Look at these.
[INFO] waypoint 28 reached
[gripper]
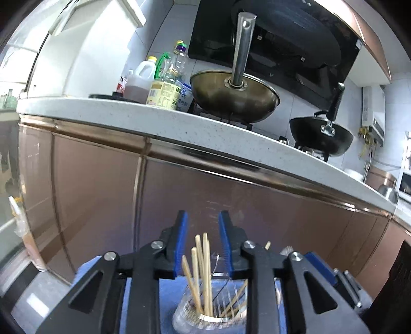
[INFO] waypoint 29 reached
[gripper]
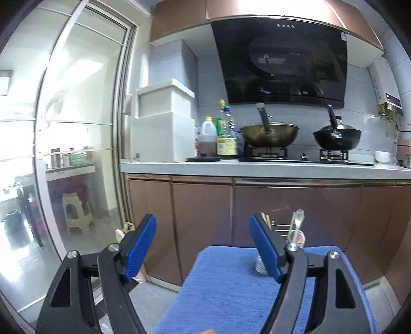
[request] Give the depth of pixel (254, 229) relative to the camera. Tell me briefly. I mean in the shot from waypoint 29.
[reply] Close to 10.5 centimetres.
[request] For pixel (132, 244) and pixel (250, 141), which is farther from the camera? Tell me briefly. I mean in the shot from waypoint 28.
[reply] Probably pixel (132, 244).
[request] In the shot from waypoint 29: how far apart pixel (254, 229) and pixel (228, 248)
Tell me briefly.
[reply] About 55.2 centimetres.
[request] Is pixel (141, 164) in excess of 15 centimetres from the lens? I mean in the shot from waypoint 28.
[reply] Yep
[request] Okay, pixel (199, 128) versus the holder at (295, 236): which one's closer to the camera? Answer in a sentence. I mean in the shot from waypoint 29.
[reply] The holder at (295, 236) sits closer.
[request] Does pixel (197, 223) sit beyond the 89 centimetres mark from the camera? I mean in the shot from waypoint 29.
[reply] Nope
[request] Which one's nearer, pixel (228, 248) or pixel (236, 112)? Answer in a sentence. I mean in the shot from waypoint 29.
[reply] That's pixel (228, 248).
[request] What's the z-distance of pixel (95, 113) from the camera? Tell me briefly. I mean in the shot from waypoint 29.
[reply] About 75.0 centimetres from the camera.
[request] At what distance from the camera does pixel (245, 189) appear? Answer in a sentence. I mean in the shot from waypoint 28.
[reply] That's 26.6 centimetres.
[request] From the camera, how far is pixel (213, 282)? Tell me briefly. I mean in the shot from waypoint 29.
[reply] Estimated at 40.1 centimetres.
